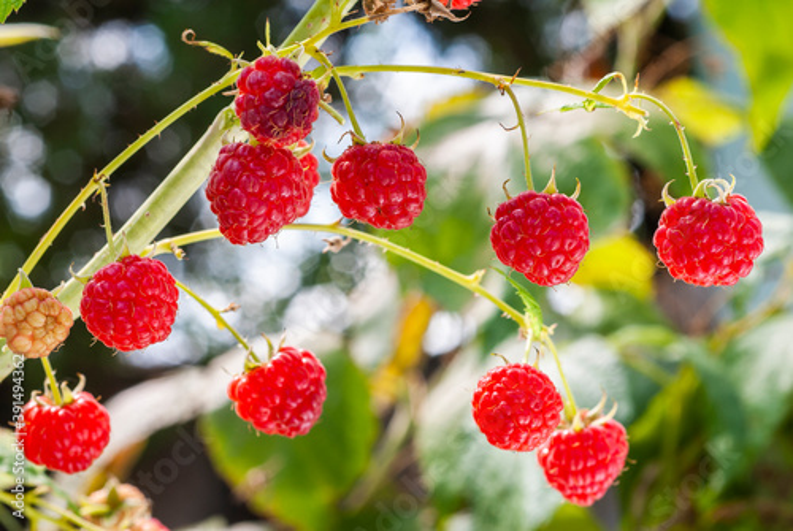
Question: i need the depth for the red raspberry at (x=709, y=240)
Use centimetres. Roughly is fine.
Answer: Close to 23 centimetres.

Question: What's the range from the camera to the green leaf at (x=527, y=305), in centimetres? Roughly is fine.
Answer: Maybe 23 centimetres.

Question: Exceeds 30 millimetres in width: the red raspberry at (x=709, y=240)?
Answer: no

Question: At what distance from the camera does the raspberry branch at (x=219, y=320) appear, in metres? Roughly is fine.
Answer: About 0.24 metres.

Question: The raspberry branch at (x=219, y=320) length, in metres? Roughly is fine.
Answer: I make the raspberry branch at (x=219, y=320) about 0.02 metres.

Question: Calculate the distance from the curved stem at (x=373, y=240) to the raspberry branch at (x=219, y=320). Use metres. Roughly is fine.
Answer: The distance is about 0.03 metres.

